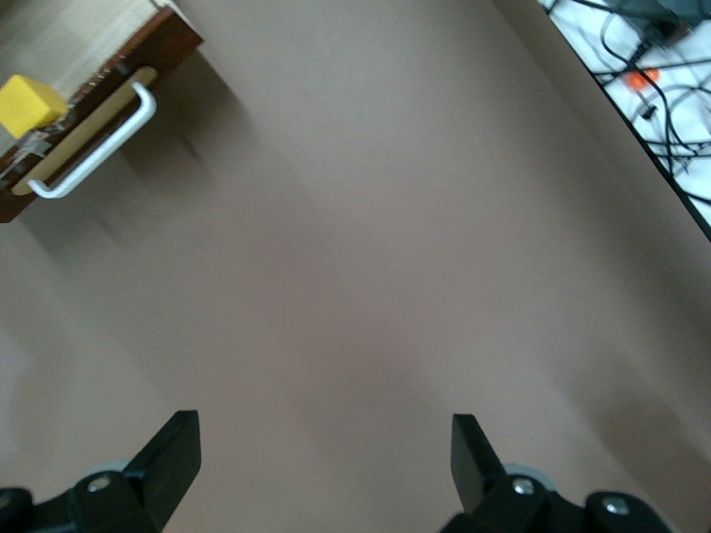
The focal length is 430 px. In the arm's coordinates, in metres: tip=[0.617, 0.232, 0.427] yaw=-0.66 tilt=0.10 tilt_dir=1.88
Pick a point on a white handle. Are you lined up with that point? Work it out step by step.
White handle: pixel (141, 116)
Where the gripper would land: (372, 292)
Gap right in the picture: about -0.232 m
Gap up in the picture: about 0.204 m
Picture right, in the arm's axes = (cos(yaw), sin(yaw)) = (cos(-0.66), sin(-0.66)) = (0.790, -0.613)
Picture up, in the arm's axes = (-sin(yaw), cos(yaw)) = (0.613, 0.790)
Move = gap right * picture right + gap up * picture up = -0.232 * (0.790, -0.613) + 0.204 * (0.613, 0.790) = (-0.058, 0.303) m
Goal = tip + move = (0.617, 0.232) + (-0.058, 0.303) = (0.559, 0.535) m
Length of the move = sqrt((-0.058)^2 + 0.303^2) = 0.309 m
Lined up (within 0.02 m)? 0.309 >= 0.02, so no
